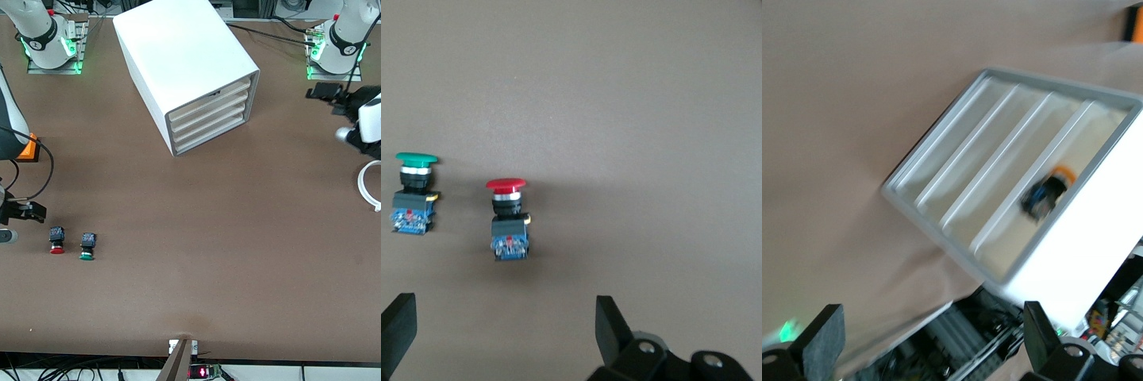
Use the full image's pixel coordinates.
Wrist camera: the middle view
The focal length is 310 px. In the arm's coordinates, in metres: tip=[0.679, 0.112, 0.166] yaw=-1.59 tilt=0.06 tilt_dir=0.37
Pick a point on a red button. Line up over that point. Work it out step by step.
Red button: at (507, 222)
Spot straight below the gripper: (519, 244)
Error right in the picture: about -0.010 m
Error up in the picture: about 0.023 m
Picture right, in the arm's axes = (cos(yaw), sin(yaw)) = (cos(-1.59), sin(-1.59)) = (-0.019, -1.000)
Picture up, in the arm's axes = (-sin(yaw), cos(yaw)) = (1.000, -0.019)
Move = error right * picture right + error up * picture up = -0.010 * (-0.019, -1.000) + 0.023 * (1.000, -0.019) = (0.023, 0.010) m
Target = tip + move = (0.679, 0.112) + (0.023, 0.010) = (0.702, 0.122) m
Length of the move = sqrt(0.023^2 + 0.010^2) = 0.025 m
Lined up before the move (within 0.02 m)? 0.025 >= 0.02, so no
